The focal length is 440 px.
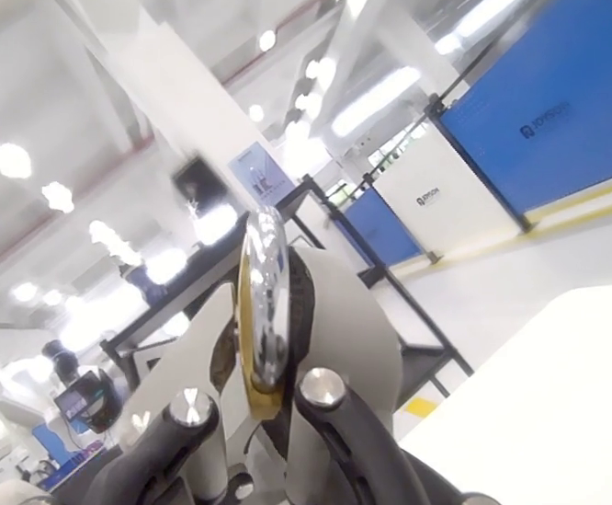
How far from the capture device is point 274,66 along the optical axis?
5217mm

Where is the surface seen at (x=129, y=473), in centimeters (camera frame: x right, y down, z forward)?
(-3.0, 3.7, 6.9)

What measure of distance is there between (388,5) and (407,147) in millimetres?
2641

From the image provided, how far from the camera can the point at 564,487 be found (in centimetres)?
37.0

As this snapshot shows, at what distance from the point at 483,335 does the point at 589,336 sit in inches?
76.19

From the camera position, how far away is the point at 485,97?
9.107ft

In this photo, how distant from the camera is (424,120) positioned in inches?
126.26

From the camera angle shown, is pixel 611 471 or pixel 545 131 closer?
pixel 611 471

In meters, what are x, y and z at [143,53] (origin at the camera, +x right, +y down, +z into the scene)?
(-0.983, -1.202, 2.686)

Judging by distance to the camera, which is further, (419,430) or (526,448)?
(419,430)

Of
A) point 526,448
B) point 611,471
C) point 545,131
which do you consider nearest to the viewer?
point 611,471

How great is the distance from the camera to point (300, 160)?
613.2cm

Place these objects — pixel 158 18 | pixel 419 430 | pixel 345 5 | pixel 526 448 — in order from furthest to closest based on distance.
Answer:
pixel 345 5
pixel 158 18
pixel 419 430
pixel 526 448

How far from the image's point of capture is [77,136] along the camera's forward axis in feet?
13.086

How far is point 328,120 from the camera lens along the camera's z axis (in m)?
6.207

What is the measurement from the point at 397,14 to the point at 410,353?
488.0 cm

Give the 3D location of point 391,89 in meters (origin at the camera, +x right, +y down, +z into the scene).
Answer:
(1.058, -2.037, 5.810)

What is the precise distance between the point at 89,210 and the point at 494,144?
13.458 ft

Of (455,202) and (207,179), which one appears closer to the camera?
(207,179)

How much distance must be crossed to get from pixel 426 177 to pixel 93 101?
9.424ft

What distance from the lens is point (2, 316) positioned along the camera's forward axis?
5.168 meters

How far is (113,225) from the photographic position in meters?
5.340

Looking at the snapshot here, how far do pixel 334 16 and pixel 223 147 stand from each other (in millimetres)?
3336
